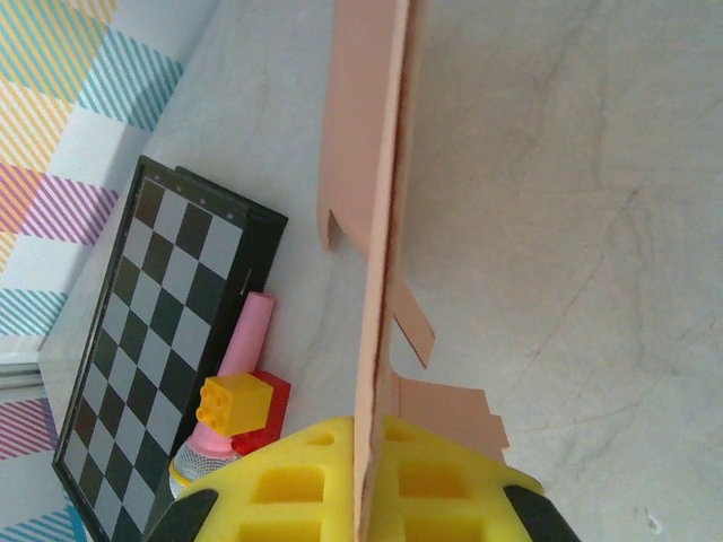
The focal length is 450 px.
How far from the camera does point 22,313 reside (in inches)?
23.11

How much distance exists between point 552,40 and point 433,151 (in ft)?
0.300

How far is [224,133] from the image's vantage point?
42.3cm

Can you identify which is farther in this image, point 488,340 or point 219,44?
point 219,44

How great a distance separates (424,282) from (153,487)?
293mm

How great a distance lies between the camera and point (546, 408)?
0.784ft

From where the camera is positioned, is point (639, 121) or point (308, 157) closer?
point (639, 121)

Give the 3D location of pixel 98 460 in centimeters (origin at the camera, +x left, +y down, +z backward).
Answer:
(25.2, 18.4, -43.1)

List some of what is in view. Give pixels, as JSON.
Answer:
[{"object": "paper box", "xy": [379, 227]}]

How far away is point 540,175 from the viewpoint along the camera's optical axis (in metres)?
0.250

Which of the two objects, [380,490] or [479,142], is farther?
[479,142]

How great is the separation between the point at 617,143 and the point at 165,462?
0.397m

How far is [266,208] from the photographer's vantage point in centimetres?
37.5

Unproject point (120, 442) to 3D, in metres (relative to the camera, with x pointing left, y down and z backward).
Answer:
(0.219, 0.158, -0.410)

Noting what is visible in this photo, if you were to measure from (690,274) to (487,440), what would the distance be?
0.133 metres

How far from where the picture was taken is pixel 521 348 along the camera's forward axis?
0.817 feet

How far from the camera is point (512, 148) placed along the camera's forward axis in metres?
0.261

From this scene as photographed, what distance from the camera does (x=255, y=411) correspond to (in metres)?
0.323
